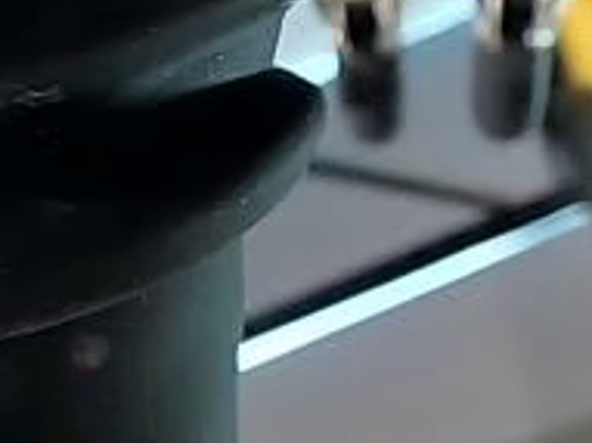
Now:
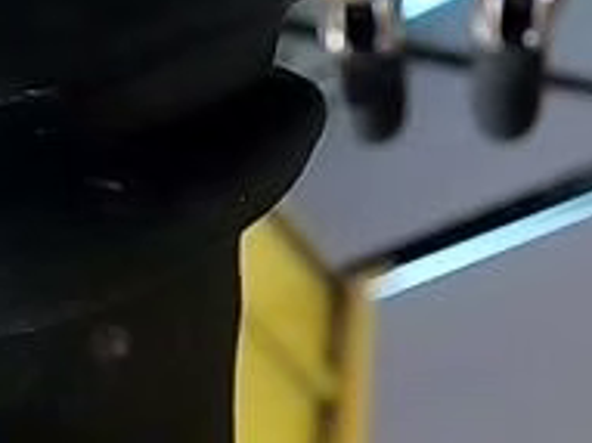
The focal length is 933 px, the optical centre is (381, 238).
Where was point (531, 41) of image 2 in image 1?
on the gripper
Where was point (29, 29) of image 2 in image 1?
on the gripper
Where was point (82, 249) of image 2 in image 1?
on the gripper
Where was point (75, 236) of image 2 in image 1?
on the gripper
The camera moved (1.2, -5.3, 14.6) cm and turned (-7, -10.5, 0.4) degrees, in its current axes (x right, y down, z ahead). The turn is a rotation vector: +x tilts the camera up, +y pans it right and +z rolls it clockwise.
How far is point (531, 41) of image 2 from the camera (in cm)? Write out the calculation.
Match in image 1: it moves with the camera, so can't triangulate
Estimated depth ≈ 17.9 cm
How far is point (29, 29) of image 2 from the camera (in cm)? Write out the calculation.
Match in image 1: it moves with the camera, so can't triangulate
Estimated depth ≈ 5.1 cm
